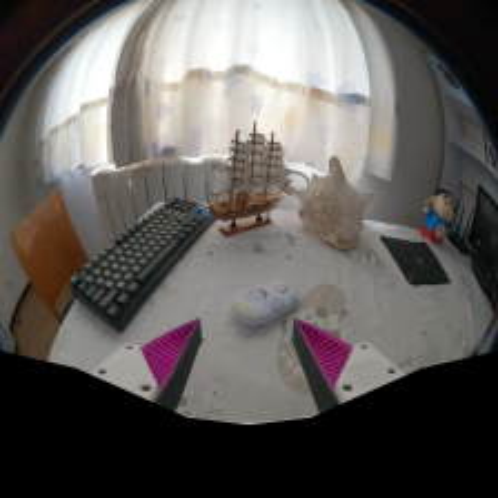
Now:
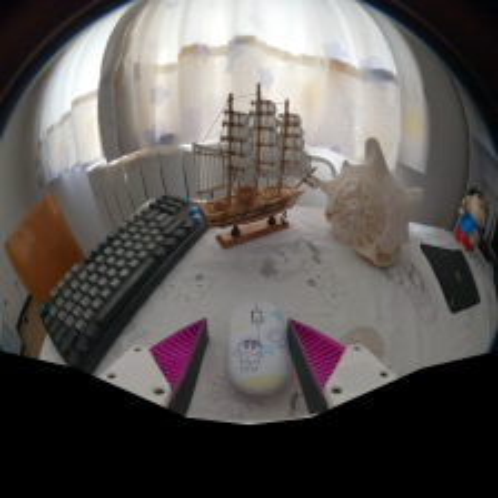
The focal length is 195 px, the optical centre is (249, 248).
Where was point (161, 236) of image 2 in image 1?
[179, 226]
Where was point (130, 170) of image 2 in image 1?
[134, 176]
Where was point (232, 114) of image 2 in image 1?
[237, 143]
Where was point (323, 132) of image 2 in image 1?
[300, 150]
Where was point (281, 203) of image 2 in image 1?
[266, 204]
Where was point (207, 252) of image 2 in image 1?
[214, 238]
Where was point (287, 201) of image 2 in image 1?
[271, 203]
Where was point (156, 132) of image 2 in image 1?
[159, 144]
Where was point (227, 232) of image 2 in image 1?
[228, 225]
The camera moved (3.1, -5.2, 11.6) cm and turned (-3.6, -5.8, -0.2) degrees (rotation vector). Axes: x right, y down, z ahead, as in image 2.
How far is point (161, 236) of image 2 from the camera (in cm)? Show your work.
Same point in image 1: (179, 226)
Lens distortion: too large to triangulate
Depth by eye: about 27.3 cm
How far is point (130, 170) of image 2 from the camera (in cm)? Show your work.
Same point in image 1: (134, 176)
Lens distortion: too large to triangulate
Depth by eye: about 54.9 cm
